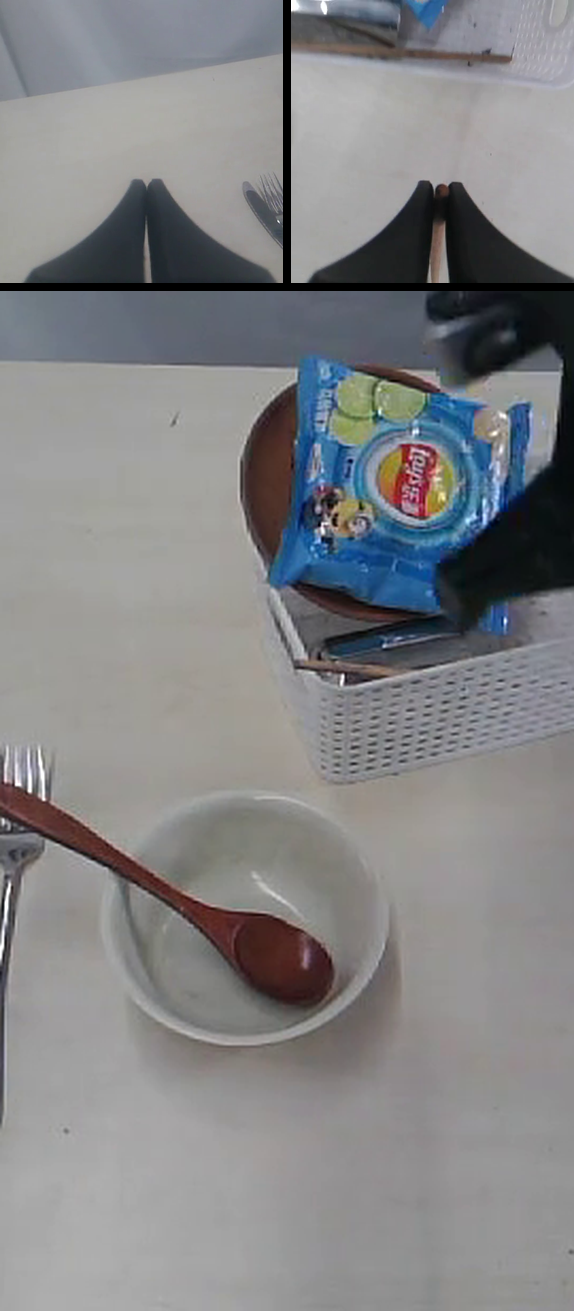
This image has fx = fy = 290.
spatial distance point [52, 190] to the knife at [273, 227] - 28.1cm.
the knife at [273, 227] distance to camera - 30.5cm.
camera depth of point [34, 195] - 40.7cm.
